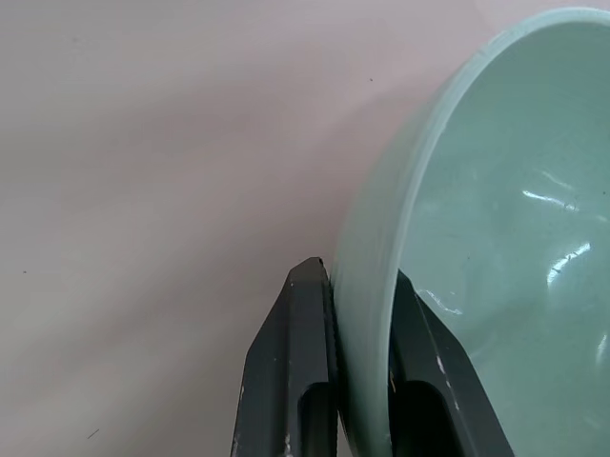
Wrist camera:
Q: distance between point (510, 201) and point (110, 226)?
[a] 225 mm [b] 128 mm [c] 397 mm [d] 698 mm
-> b
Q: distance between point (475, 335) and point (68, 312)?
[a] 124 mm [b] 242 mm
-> a
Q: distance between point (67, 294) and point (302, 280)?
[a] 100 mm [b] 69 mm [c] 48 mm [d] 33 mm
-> b
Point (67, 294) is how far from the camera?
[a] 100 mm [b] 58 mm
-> a
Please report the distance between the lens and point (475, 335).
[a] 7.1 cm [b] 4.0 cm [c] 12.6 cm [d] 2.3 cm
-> c
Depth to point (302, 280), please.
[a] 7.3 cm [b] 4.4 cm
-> a
